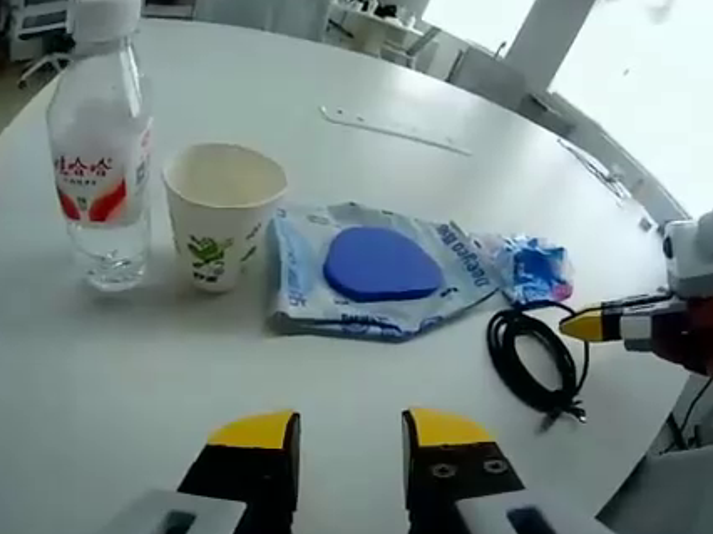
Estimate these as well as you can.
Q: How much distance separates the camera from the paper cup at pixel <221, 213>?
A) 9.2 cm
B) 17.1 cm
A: B
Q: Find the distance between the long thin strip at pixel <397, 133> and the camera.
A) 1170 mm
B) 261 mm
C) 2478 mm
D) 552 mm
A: D
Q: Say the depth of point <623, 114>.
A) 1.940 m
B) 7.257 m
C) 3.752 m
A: A
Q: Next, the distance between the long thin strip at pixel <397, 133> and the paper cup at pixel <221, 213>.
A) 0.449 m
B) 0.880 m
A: A
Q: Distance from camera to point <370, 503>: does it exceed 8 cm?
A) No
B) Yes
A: B
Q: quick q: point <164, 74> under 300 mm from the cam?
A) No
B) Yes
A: A
